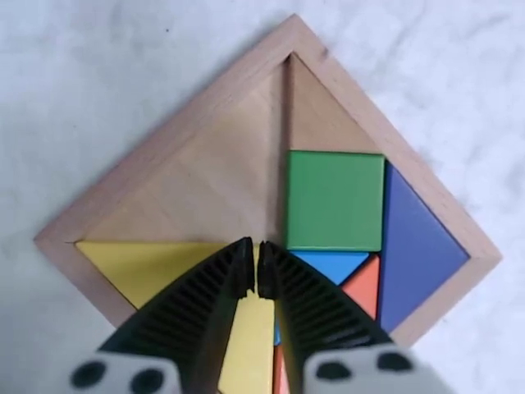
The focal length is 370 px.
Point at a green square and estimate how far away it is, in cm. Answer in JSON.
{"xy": [335, 201], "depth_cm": 13.2}
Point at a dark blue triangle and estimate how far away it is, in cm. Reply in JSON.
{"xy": [418, 247], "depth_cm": 13.6}
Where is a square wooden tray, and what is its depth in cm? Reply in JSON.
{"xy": [206, 176], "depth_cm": 13.4}
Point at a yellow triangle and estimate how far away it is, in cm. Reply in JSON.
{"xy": [148, 266], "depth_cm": 13.2}
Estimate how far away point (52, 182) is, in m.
0.130
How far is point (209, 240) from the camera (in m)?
0.135
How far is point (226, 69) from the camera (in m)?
0.135
